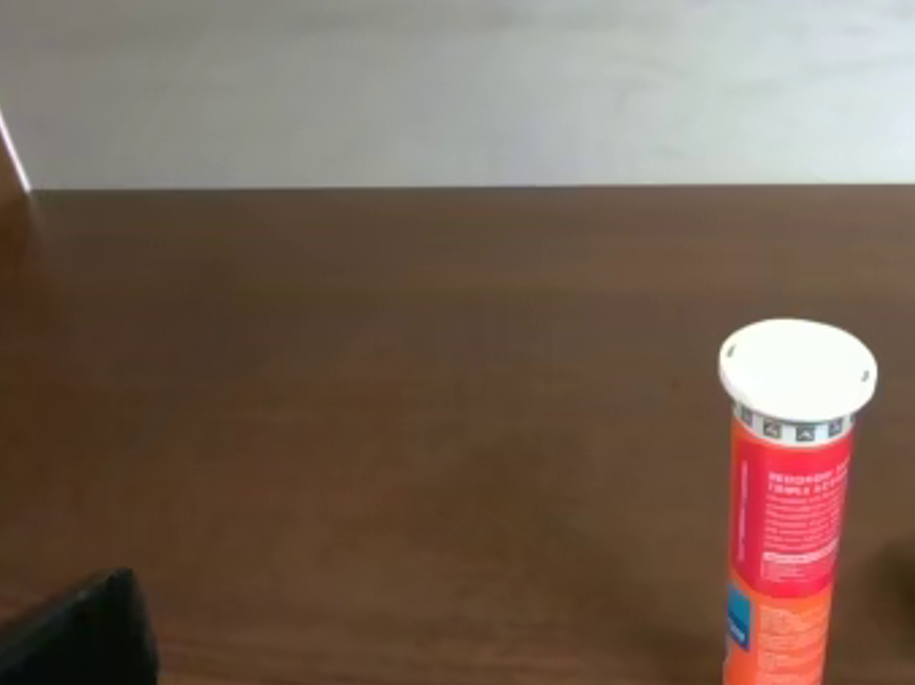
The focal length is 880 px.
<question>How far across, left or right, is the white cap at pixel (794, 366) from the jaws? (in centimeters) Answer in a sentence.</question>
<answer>Lining my fingers up with the white cap at pixel (794, 366) takes a sideways move of 4.5 centimeters to the right.</answer>
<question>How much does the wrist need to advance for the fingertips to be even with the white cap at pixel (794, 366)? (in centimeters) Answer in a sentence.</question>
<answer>Looking down the gripper's axis, the fingertips are behind the white cap at pixel (794, 366) by 9.2 centimeters.</answer>
